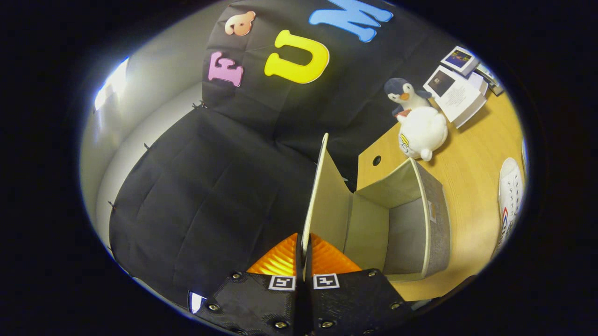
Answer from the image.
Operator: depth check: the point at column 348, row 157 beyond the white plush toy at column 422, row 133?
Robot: Yes
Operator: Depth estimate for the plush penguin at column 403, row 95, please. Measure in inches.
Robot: Its depth is about 13.7 inches.
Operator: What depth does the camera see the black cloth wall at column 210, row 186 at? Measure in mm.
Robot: Around 788 millimeters.
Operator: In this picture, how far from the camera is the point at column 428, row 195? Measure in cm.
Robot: About 19.1 centimeters.
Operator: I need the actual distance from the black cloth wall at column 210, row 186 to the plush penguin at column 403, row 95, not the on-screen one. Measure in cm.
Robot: Somewhere around 104.4 centimeters.
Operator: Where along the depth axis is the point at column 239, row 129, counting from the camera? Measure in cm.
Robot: 101.8 centimeters from the camera.
